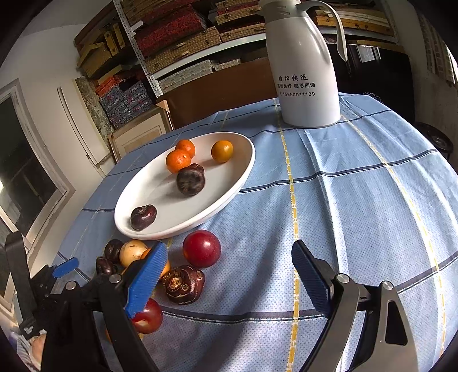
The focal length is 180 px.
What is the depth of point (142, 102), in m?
1.148
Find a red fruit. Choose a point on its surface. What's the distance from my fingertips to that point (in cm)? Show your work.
Where the fingertips would meet: at (232, 243), depth: about 12.9 cm
Red fruit: at (202, 248), depth: about 15.9 cm
Forward = object depth - fingertip depth = 15.9 - 12.9 = 3.0 cm
Right of the fingertips: about -2.8 cm
Down from the fingertips: about 1.4 cm
Distance = sqrt(forward^2 + right^2 + down^2) = sqrt(3.0^2 + (-2.8)^2 + 1.4^2) = 4.3 cm
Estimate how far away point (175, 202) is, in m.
0.270
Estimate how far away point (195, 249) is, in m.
0.160
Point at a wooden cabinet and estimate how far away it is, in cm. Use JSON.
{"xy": [137, 134], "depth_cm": 117.3}
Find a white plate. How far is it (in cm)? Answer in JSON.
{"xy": [229, 197], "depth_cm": 19.2}
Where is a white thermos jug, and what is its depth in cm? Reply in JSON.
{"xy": [303, 71], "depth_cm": 24.2}
